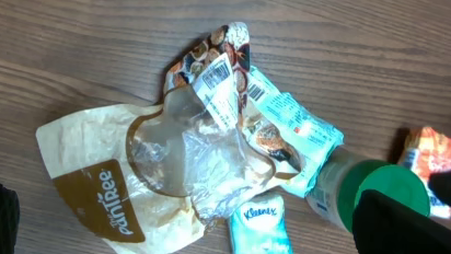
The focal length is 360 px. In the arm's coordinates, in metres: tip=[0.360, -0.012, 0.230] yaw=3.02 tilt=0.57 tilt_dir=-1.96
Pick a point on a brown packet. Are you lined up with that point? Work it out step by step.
Brown packet: at (155, 168)
Spot straight below the gripper: (142, 143)
Offset right in the picture ≈ 0.010 m
Offset up in the picture ≈ -0.019 m
Picture right, in the arm's axes = (cos(yaw), sin(yaw)) = (cos(3.02), sin(3.02)) = (-0.993, 0.121)
Picture up, in the arm's axes = (-sin(yaw), cos(yaw)) = (-0.121, -0.993)
Move = offset right × picture right + offset up × picture up = 0.010 × (-0.993, 0.121) + (-0.019) × (-0.121, -0.993) = (-0.008, 0.020) m
Target = tip + move = (0.360, -0.012) + (-0.008, 0.020) = (0.352, 0.008) m
Distance to move = √((-0.008)² + 0.020²) = 0.022 m
Lined up (within 0.02 m)? 0.022 ≥ 0.02, so no
